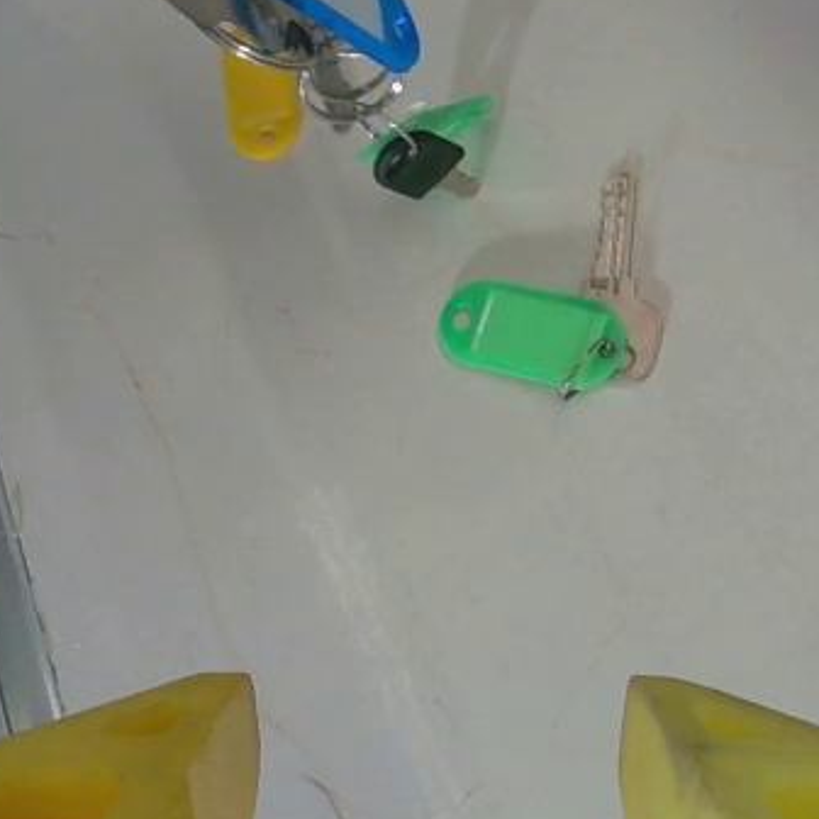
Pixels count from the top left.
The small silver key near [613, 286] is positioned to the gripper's right.
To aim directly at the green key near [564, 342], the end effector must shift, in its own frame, down.
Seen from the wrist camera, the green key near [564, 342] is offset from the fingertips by 2.9 cm right.
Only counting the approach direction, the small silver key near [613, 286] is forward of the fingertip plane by 14.5 cm.
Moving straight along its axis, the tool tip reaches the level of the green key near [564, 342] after 13.6 cm.
